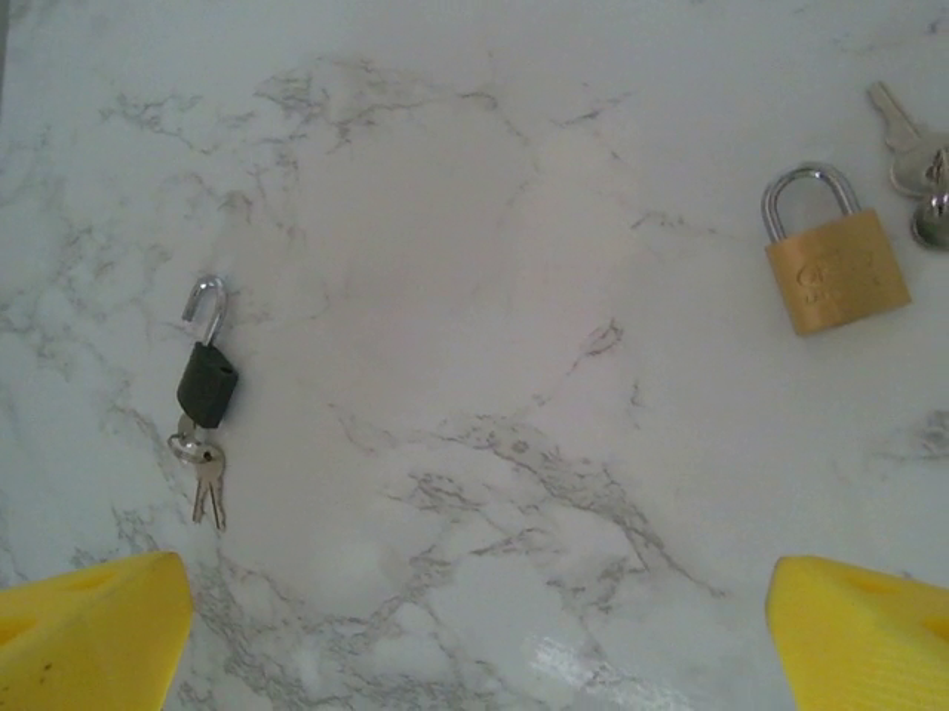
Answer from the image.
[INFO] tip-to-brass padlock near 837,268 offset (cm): right: 8.6 / up: 3.4 / forward: 6.6
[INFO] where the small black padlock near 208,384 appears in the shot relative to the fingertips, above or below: above
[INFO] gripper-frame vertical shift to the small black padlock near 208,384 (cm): down: 4.6
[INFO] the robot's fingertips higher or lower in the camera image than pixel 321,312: lower
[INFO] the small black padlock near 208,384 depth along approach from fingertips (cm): 16.0
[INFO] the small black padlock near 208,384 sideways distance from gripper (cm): left: 12.1
